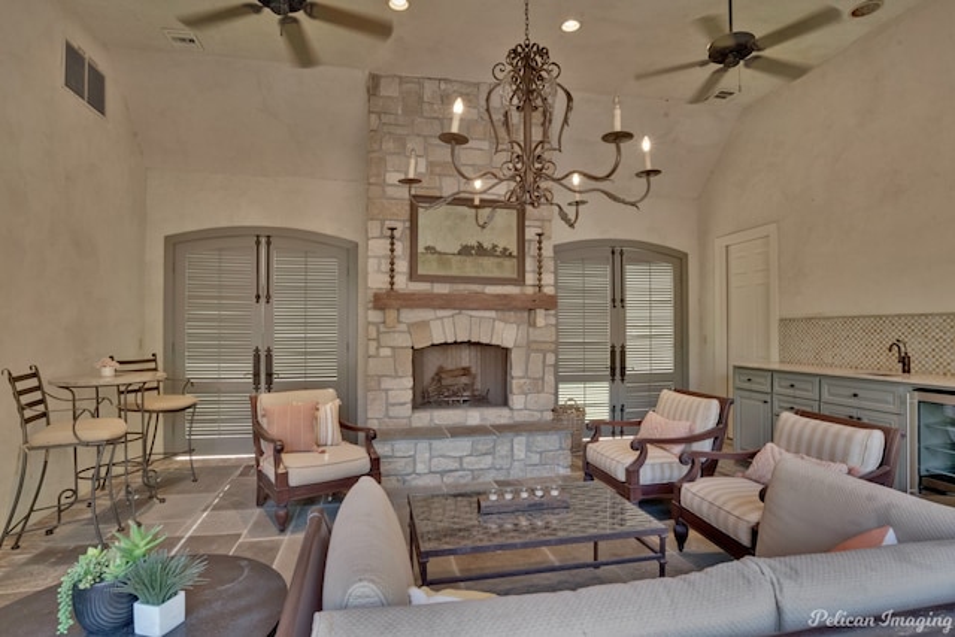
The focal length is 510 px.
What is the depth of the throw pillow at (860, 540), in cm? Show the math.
Edge pixels: (830, 551), (897, 539)
Real span ~ 20.3 cm
Span in pixels = sqrt((897 - 830)**2 + (551 - 539)**2) = 68 px
Depth = focal length * real span / span in pixels = 510 * 20.3 / 68 = 152.2 cm
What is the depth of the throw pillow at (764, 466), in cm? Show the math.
Edge pixels: (778, 446), (753, 481)
Real span ~ 26.1 cm
Span in pixels = sqrt((778 - 753)**2 + (481 - 446)**2) = 43 px
Depth = focal length * real span / span in pixels = 510 * 26.1 / 43 = 309.6 cm
